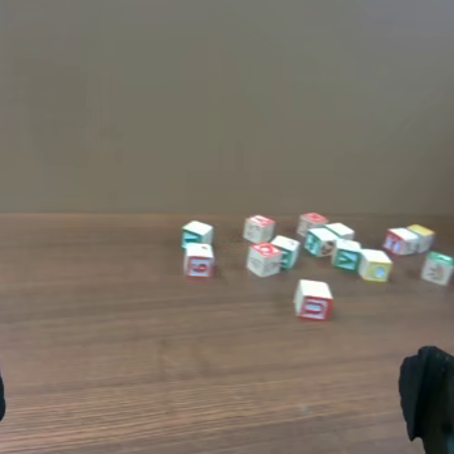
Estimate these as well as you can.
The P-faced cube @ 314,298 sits 0.367 m from the gripper's fingertips.
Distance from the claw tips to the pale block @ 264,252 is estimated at 0.428 m.
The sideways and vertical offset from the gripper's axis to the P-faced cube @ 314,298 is 0.109 m to the right and 0.196 m down.
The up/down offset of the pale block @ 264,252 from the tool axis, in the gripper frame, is 0.192 m down.
